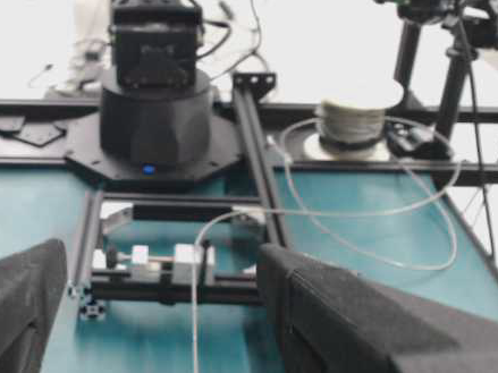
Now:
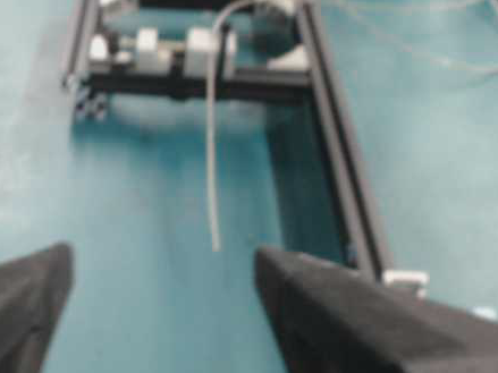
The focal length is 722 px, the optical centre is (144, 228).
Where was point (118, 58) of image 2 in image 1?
[116, 268]
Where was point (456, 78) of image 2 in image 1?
[407, 277]
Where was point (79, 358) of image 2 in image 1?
out of view
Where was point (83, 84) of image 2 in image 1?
[86, 292]
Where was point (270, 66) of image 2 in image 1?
[245, 273]
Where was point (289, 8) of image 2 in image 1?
[261, 218]
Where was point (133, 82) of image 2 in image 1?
[128, 290]
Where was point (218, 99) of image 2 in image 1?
[201, 303]
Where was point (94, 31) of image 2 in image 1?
[95, 243]
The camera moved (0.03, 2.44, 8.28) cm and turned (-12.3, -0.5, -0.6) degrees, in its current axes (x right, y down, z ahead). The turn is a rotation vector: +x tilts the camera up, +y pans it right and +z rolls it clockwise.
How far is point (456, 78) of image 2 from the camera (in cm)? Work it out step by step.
Match in image 1: (407, 277)
Lens distortion: small
With the camera's turn undone = (407, 277) rotated by (12.3, 0.5, 0.6) degrees = (417, 124)
Disparity in y = 124 - 78 = 46 px
Pixels from centre = 124 - 228 = -104 px
Depth = (focal length * move down - pixels from centre * move ahead) / disparity = (722 * 2.44 - (-104) * 8.28) / 46 = (1761.68 - (-861.12)) / 46 = 2622.8 / 46 = 57.0 cm
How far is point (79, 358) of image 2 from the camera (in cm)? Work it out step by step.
Match in image 1: out of view, so can't triangulate
Depth by eye ≈ 36.1 cm
